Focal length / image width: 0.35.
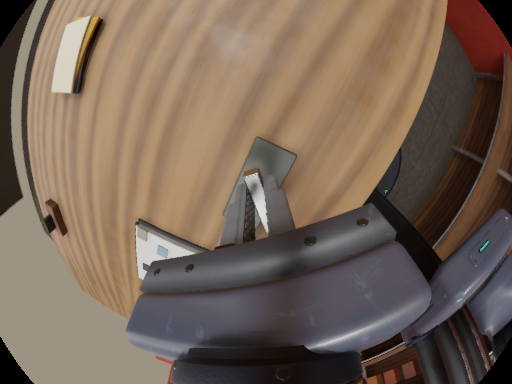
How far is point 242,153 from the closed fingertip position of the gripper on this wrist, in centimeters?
5.7

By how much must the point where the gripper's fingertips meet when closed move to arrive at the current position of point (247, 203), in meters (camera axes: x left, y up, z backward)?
(0.008, -0.011, 0.030)

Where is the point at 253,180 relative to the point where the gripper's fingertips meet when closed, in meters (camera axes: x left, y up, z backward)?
(0.004, 0.006, 0.018)

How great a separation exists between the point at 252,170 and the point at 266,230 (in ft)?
0.19

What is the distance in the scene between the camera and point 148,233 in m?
0.24

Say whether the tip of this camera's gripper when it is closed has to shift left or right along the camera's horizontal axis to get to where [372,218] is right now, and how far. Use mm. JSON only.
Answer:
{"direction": "right", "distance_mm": 40}

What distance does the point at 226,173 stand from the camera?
204mm

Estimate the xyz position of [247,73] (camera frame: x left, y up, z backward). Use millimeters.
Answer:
(9, 120, -151)

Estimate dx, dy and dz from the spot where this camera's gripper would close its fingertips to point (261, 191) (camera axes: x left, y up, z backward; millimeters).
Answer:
(-2, -2, 14)

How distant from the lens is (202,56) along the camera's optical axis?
0.14 metres

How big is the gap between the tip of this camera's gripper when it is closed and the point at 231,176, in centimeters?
6.0

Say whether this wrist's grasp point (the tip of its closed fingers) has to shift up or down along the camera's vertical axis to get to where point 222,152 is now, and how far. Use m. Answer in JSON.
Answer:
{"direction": "up", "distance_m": 0.042}

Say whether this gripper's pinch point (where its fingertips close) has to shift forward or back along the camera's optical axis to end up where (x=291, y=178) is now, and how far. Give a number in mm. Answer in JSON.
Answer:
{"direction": "forward", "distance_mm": 48}

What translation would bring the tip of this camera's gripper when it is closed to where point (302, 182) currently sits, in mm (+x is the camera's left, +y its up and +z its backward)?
(-53, 9, -50)

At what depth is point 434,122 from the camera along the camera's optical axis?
2.603 feet

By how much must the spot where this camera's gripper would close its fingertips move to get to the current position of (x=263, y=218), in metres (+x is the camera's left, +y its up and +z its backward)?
(-0.004, -0.026, 0.002)

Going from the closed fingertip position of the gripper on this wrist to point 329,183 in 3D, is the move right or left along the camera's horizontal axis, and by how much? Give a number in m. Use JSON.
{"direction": "right", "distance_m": 0.088}

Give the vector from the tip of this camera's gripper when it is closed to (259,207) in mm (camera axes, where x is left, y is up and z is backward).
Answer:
(-1, -16, 7)
